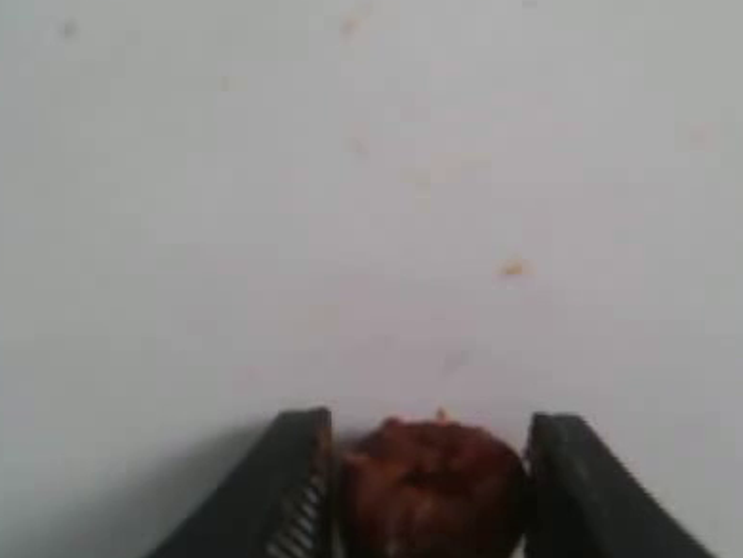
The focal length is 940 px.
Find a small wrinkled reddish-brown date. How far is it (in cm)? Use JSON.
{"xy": [433, 492], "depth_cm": 10.9}
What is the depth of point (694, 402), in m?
0.129
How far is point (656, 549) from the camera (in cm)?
8.4
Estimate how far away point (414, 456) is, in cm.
11.4
